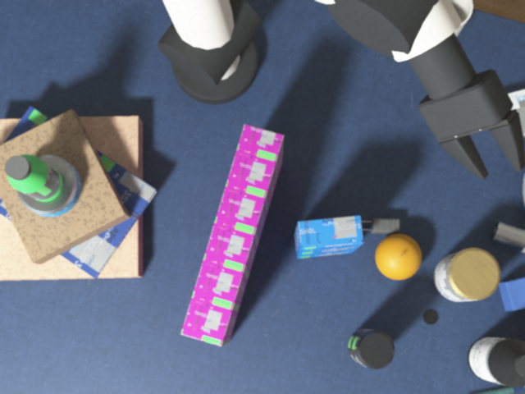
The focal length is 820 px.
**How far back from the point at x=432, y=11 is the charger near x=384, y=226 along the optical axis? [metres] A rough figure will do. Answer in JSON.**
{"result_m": 0.4}

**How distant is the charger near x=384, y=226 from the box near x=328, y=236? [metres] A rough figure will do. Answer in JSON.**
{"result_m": 0.2}

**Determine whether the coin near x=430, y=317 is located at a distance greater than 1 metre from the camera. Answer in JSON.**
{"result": true}

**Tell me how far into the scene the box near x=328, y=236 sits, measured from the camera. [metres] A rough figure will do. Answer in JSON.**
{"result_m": 1.1}

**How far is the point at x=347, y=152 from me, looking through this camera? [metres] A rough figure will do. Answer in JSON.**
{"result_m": 1.3}

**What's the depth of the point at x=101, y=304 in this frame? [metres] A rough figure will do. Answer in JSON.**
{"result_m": 1.3}

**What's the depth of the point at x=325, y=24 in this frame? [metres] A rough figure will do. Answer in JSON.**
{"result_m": 1.3}

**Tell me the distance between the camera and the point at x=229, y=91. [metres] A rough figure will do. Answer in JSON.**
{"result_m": 1.3}

